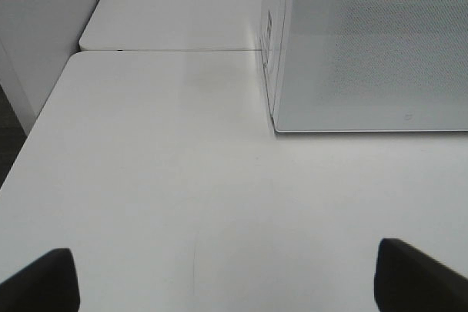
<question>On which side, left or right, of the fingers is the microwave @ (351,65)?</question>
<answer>Looks like right.</answer>
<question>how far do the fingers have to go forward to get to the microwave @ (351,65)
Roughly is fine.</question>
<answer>That'd be 0.35 m.</answer>
